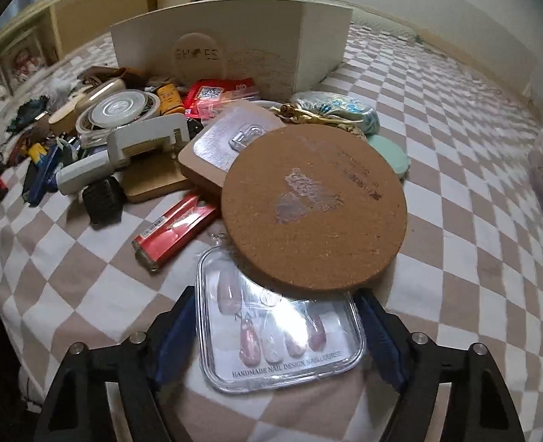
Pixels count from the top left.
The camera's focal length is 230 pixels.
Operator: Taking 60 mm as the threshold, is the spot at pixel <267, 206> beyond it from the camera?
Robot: Yes.
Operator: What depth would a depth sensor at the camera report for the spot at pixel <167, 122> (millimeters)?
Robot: 137
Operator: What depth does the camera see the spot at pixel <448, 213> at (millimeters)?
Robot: 154
